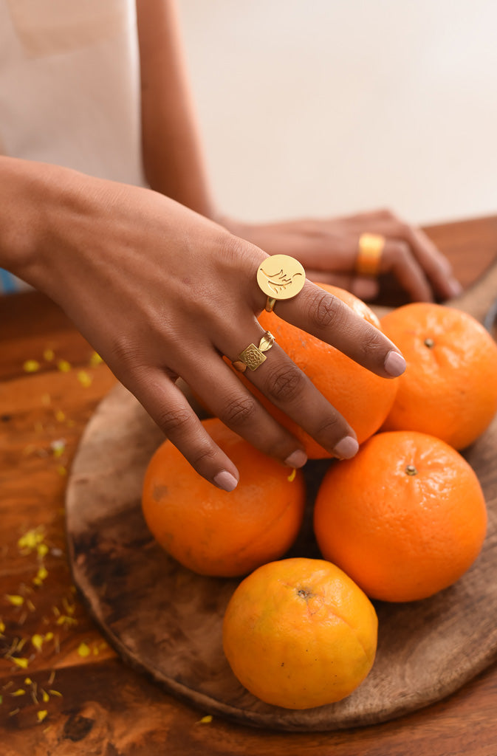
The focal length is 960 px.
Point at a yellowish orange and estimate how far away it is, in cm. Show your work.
Position in the image: (300, 633)
Endpoints: (227, 609), (374, 658)
Apparent span = √((374 - 227)² + (658 - 609)²) = 155 px
True span ≈ 6.8 cm
Distance from the camera = focal length · true span / apparent span = 960 · 6.8 / 155 = 42.1 cm
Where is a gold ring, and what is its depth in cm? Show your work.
Position in the image: (280, 278)
Endpoints: (266, 308), (292, 257)
Apparent span = √((292 - 266)² + (308 - 257)²) = 57 px
True span ≈ 2.6 cm
Distance from the camera = focal length · true span / apparent span = 960 · 2.6 / 57 = 43.8 cm
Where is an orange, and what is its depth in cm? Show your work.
Position in the image: (402, 515)
Endpoints: (314, 529), (484, 502)
Apparent span = √((484 - 314)² + (529 - 502)²) = 172 px
True span ≈ 8.1 cm
Distance from the camera = focal length · true span / apparent span = 960 · 8.1 / 172 = 45.2 cm
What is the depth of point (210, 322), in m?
0.446
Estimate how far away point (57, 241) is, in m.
0.473
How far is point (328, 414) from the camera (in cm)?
44.3
